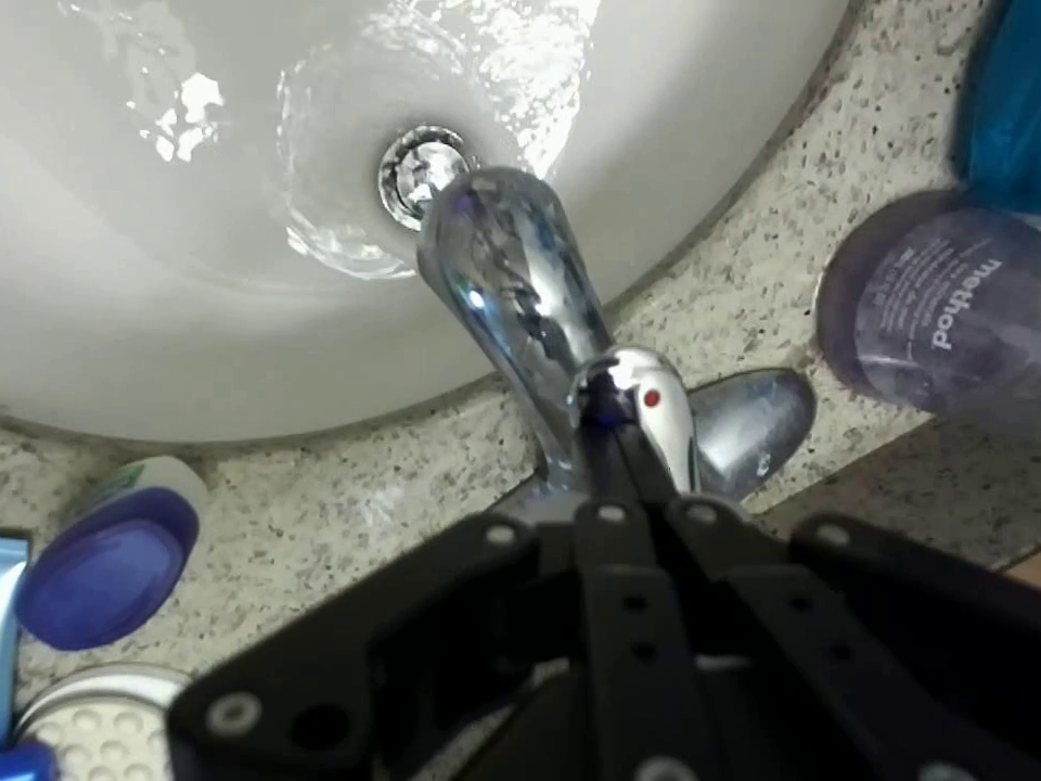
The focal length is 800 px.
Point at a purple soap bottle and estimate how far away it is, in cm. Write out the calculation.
Location: (946, 305)
Edge pixels: (973, 415), (1025, 223)
Apparent span = sqrt((1025 - 973)**2 + (415 - 223)**2) = 199 px
True span ~ 6.3 cm
Distance = focal length * true span / apparent span = 800 * 6.3 / 199 = 25.3 cm
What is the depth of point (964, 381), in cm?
24.8
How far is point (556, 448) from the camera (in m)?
0.234
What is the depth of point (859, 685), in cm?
8.2
